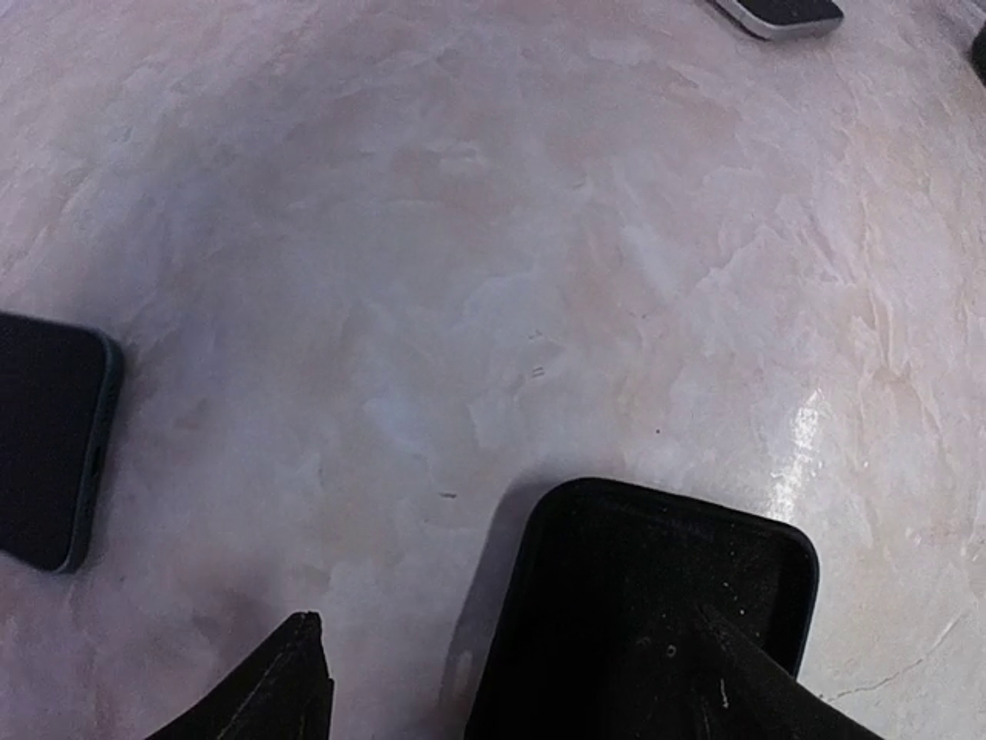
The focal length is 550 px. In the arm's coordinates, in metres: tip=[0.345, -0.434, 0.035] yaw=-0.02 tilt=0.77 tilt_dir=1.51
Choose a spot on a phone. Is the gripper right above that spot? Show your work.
Phone: at (59, 370)
Where the gripper would land: (497, 623)
Error right in the image ≈ -0.125 m
Error up in the image ≈ 0.059 m
Image right, in the arm's axes = (cos(yaw), sin(yaw)) = (cos(-0.02), sin(-0.02)) = (1.000, -0.020)
Image up, in the arm's axes = (-sin(yaw), cos(yaw)) = (0.020, 1.000)
Move = error right * image right + error up * image up = -0.125 * (1.000, -0.020) + 0.059 * (0.020, 1.000) = (-0.124, 0.061) m
Target = tip + move = (0.345, -0.434) + (-0.124, 0.061) = (0.221, -0.373) m
Length of the move = sqrt((-0.124)^2 + 0.061^2) = 0.138 m
Lined up (within 0.02 m)? 0.138 >= 0.02, so no
